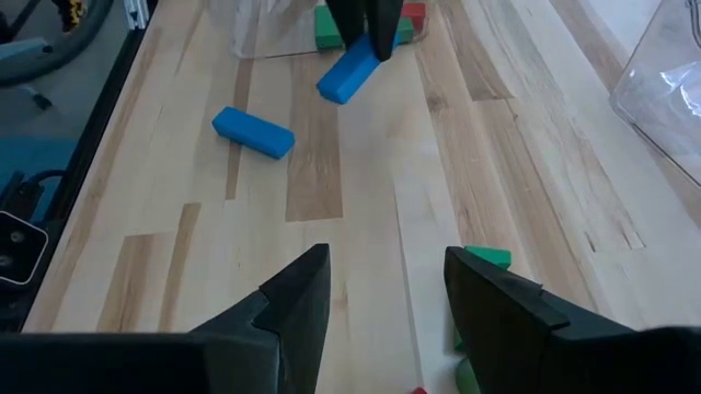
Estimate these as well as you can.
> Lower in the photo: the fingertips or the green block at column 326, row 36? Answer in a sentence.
The fingertips are lower in the photo.
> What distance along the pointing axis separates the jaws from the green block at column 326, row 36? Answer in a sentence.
Looking down the gripper's axis, the fingertips are behind the green block at column 326, row 36 by 12.7 in.
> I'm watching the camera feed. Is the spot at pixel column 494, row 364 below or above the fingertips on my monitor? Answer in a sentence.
The spot at pixel column 494, row 364 appears below the fingertips in the picture.
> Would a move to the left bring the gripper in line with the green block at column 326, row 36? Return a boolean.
true
